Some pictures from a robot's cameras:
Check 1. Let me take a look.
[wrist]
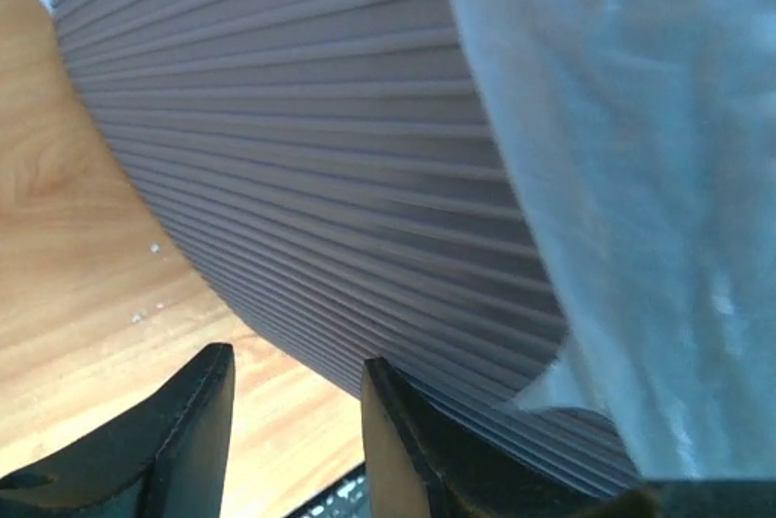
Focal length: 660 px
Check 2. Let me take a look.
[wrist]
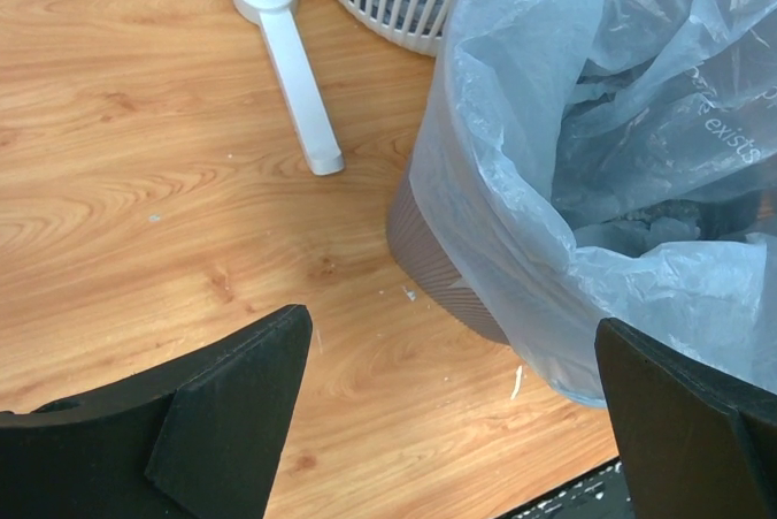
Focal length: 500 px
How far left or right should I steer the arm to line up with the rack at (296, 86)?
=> 5.9 in to the left.
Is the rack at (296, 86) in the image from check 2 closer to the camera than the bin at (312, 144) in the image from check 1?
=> No.
